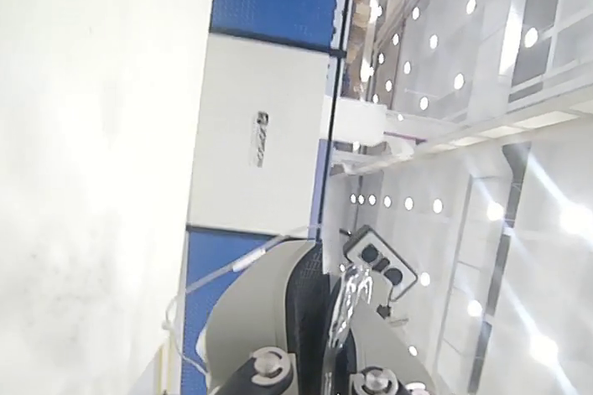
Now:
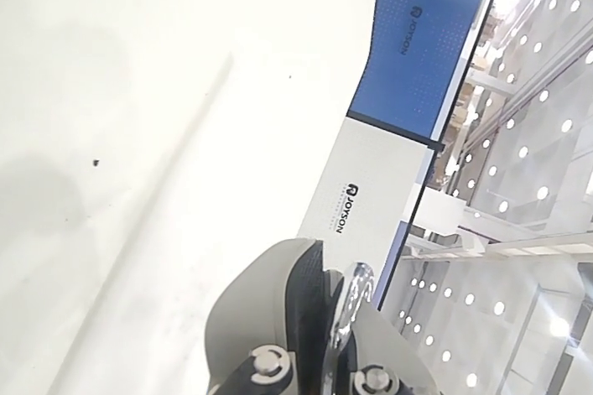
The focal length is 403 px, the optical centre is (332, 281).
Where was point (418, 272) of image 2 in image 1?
[354, 187]
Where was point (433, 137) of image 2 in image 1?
[333, 45]
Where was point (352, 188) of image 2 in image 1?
[262, 116]
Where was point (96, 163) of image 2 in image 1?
out of view
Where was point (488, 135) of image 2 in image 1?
[396, 29]
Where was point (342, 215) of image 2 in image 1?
[259, 147]
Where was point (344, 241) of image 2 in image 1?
[267, 175]
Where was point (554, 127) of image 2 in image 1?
[459, 9]
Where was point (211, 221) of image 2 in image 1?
[41, 204]
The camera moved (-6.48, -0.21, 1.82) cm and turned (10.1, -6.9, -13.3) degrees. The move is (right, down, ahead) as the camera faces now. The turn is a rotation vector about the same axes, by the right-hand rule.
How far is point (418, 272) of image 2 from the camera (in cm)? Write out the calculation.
In image 1: (354, 187)
Lens distortion: small
Without the rotation = (354, 187) rotated by (-10.1, 6.9, 13.3) degrees = (415, 271)
Parallax in x = 415 - 418 = -3 px, too small to triangulate
Depth ≈ 954.9 cm
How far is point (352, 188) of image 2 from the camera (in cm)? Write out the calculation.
In image 1: (262, 116)
Lens distortion: small
Without the rotation = (262, 116) rotated by (-10.1, 6.9, 13.3) degrees = (343, 189)
Parallax in x = 343 - 352 = -9 px, too small to triangulate
Depth ≈ 298.1 cm
